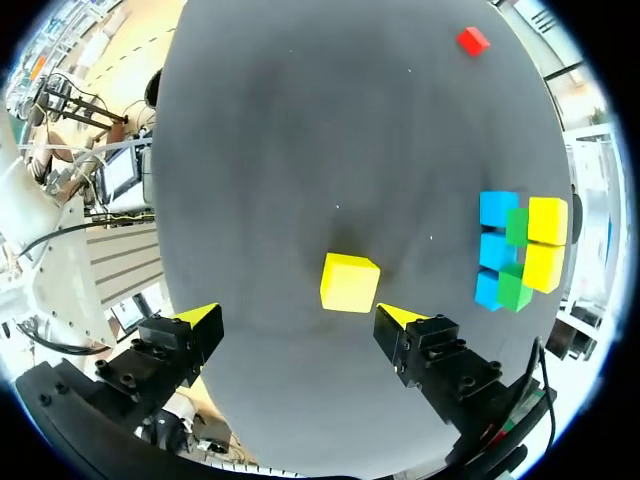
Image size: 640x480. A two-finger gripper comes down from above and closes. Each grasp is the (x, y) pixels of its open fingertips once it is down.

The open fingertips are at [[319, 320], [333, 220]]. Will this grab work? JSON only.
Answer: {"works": true}

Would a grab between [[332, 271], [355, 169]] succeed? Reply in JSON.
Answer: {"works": false, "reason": "finger_hits_object"}

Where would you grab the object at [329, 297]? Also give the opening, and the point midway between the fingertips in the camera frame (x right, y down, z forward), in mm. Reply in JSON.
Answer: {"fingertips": [[321, 315], [367, 232]], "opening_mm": 68, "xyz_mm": [27, 30, 142]}

